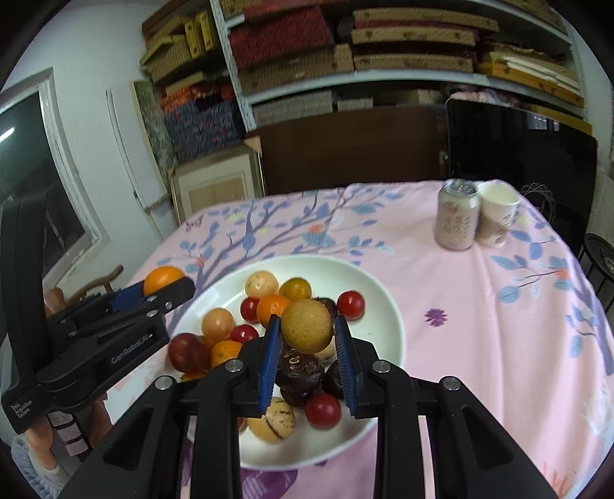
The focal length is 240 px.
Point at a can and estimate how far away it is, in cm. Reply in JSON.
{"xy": [459, 200], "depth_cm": 25.8}
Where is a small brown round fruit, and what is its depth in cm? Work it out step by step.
Location: (306, 319)
Edge pixels: (301, 299), (310, 353)
Apparent size = √((310 − 301)² + (353 − 299)²) = 55 px
Actual size ≈ 2.8 cm
Distance from the camera = focal length × actual size ÷ apparent size = 240 × 2.8 ÷ 55 = 12.2 cm
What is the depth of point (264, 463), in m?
0.127
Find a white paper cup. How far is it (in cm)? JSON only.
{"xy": [499, 200], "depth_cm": 23.9}
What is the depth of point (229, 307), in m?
0.297
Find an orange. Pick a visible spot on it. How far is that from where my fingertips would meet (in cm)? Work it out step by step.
Where the fingertips would meet: pixel (310, 327), depth ≈ 12.9 cm
Orange: pixel (273, 304), depth ≈ 23.7 cm
Ahead = object depth − fingertip depth = 23.7 − 12.9 = 10.8 cm
Right of the fingertips ≈ -3.7 cm
Down from the fingertips ≈ 0.6 cm
Total distance = √(ahead² + right² + down²) = √(10.8² + (-3.7)² + 0.6²) = 11.4 cm
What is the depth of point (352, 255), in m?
0.339
